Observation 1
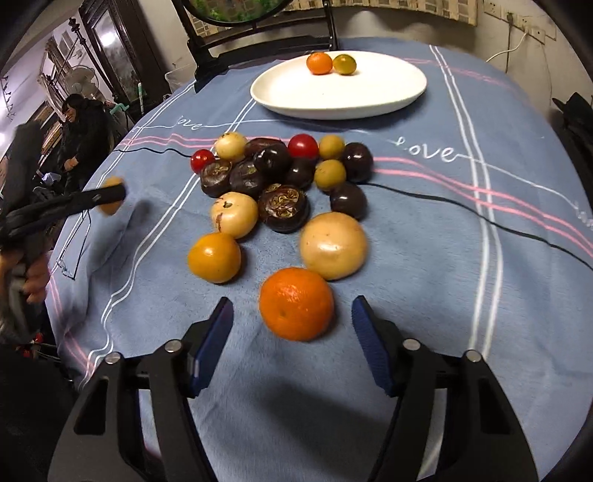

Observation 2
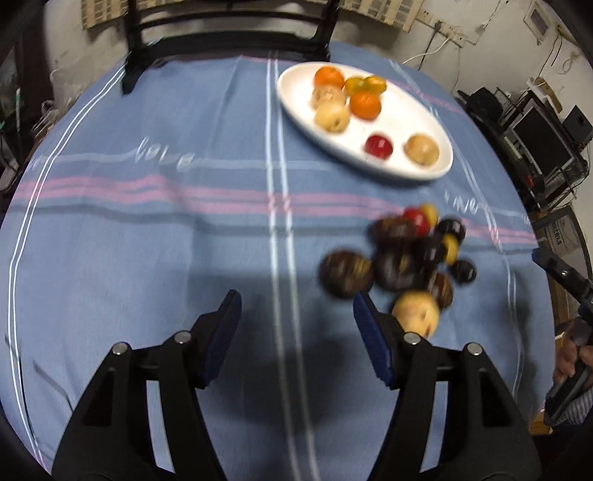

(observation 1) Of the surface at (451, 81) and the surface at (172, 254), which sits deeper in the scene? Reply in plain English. Given the surface at (451, 81) and the surface at (172, 254), the farther one from the lens is the surface at (451, 81).
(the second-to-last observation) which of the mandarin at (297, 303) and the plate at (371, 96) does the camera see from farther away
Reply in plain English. Ranking the mandarin at (297, 303) and the plate at (371, 96) by depth, the farther comes out as the plate.
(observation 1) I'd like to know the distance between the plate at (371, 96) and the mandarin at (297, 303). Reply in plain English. The distance from the plate at (371, 96) to the mandarin at (297, 303) is 11.1 inches.
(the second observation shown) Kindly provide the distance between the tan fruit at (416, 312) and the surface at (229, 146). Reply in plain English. The segment joining the tan fruit at (416, 312) and the surface at (229, 146) has a length of 8.8 inches.
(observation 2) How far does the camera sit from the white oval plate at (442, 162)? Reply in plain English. The white oval plate at (442, 162) has a depth from the camera of 9.5 inches.
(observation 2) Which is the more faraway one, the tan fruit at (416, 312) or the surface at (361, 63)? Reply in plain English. Depth comparison of the tan fruit at (416, 312) and the surface at (361, 63): the farther is the surface at (361, 63).
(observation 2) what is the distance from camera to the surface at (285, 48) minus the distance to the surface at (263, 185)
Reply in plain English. The surface at (285, 48) is more remote from the camera than the surface at (263, 185) by 4.2 inches.
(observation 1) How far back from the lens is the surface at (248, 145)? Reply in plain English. The surface at (248, 145) lies at roughly 8.1 inches from the camera.
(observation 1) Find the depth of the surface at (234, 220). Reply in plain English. The surface at (234, 220) lies at roughly 6.7 inches from the camera.
